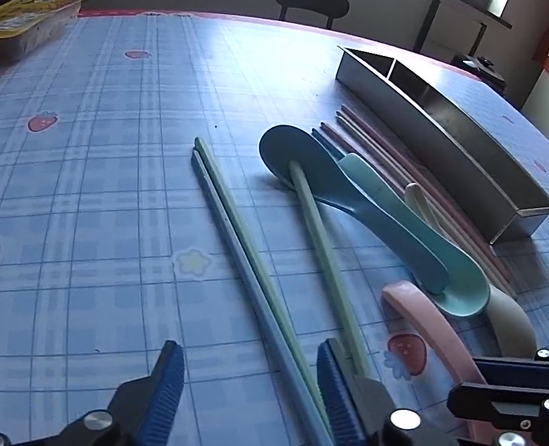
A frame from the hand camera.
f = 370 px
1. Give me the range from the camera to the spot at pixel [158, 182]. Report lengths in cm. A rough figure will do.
22cm
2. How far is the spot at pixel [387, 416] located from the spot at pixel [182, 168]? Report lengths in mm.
194mm
